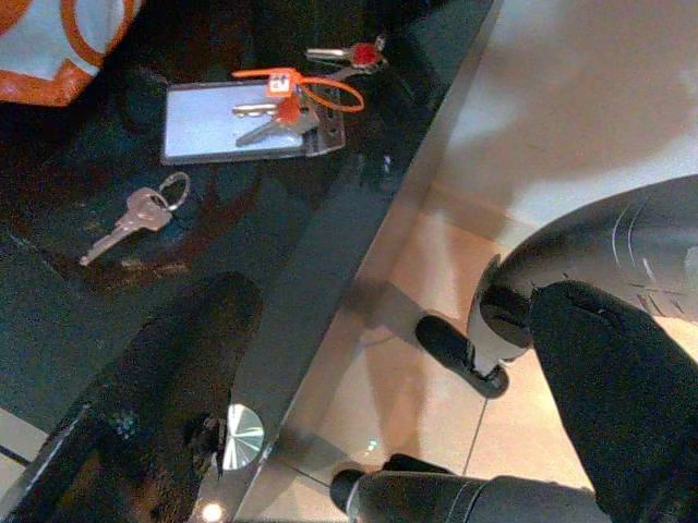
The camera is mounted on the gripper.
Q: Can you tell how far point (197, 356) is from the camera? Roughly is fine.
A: 7 cm
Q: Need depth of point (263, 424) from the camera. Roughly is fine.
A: 22 cm
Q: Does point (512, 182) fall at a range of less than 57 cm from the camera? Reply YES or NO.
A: NO
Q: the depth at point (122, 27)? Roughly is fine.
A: 29 cm
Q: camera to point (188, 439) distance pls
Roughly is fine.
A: 7 cm
